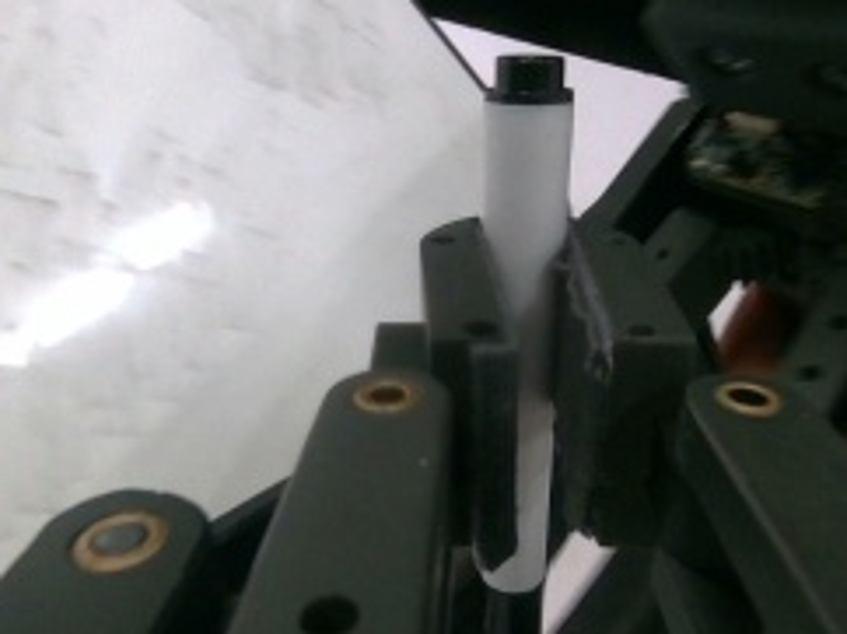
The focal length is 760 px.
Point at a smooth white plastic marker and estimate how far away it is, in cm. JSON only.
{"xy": [526, 110], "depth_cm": 9.8}
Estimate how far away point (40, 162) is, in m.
0.19
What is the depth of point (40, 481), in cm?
16.9
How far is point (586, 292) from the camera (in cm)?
9.7
